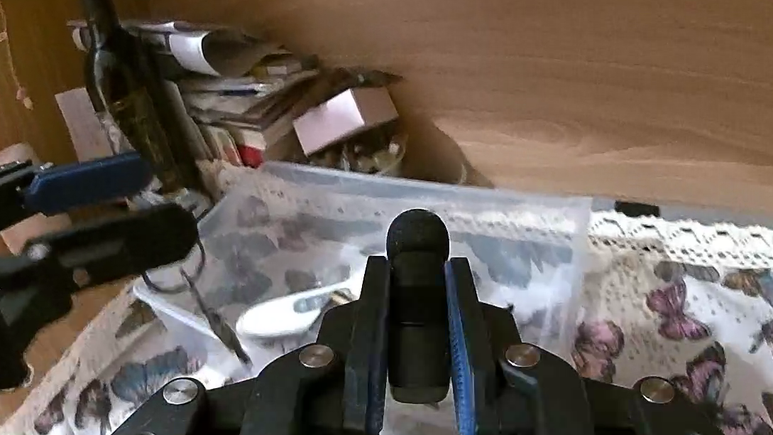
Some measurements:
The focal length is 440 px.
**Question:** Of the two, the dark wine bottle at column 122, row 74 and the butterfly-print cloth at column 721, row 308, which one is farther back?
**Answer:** The dark wine bottle.

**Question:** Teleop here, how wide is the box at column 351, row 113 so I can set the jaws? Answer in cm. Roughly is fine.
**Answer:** 4 cm.

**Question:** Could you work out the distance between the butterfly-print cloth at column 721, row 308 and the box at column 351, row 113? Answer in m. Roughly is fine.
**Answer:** 0.33 m.

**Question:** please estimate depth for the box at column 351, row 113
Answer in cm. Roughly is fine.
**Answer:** 37 cm.

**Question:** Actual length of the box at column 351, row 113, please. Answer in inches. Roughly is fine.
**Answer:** 4 in.

